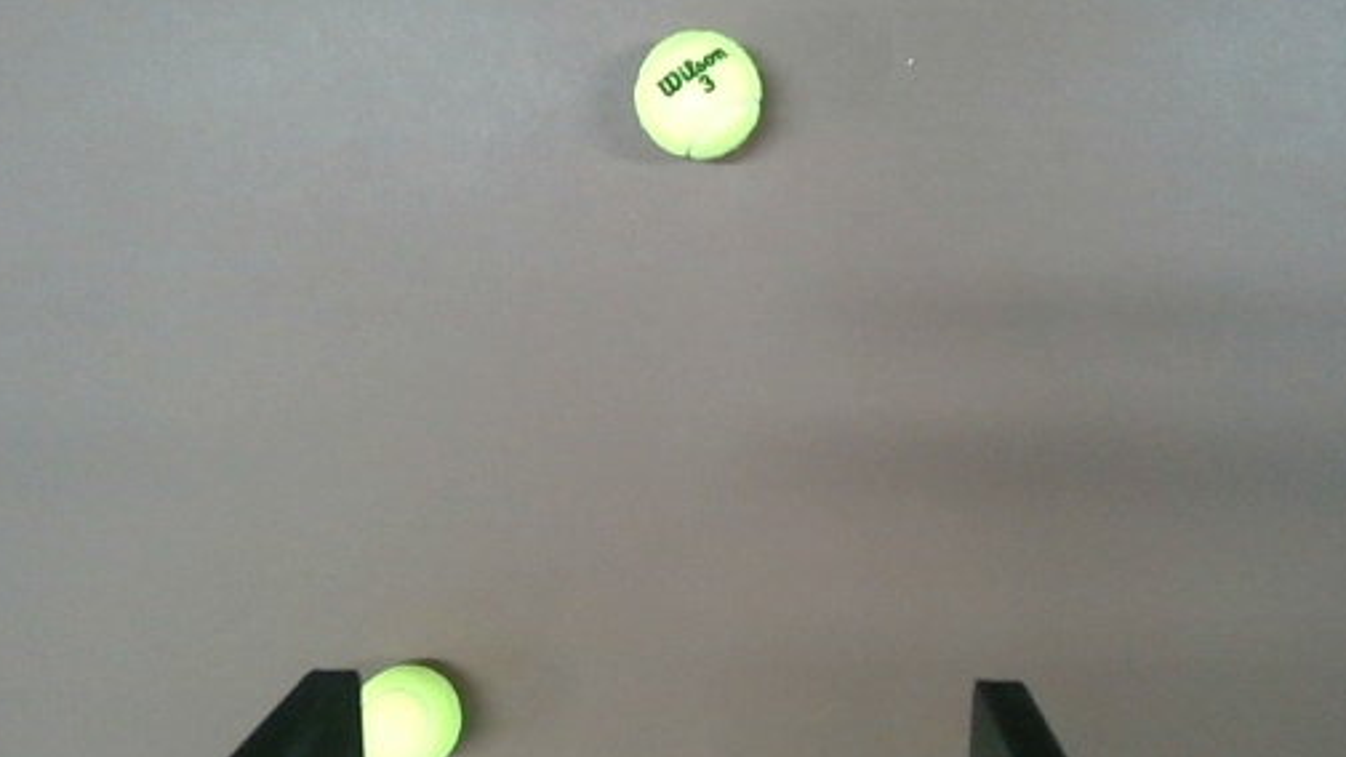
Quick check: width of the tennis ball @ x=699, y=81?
6.7 cm
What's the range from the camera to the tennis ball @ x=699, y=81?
53.6 cm
